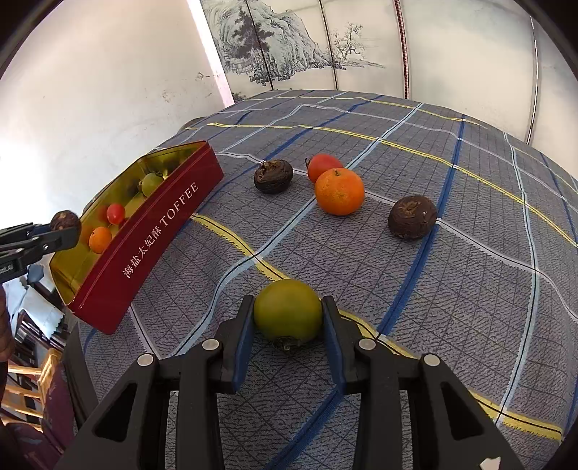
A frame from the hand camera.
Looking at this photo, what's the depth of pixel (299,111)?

Depth: 390 millimeters.

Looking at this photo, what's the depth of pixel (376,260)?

Depth: 141 millimeters.

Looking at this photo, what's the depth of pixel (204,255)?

Depth: 176 millimeters.

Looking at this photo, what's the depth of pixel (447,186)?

Depth: 173 millimeters.

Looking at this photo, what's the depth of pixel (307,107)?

Depth: 400 millimeters.

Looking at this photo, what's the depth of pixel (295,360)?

Depth: 108 millimeters.

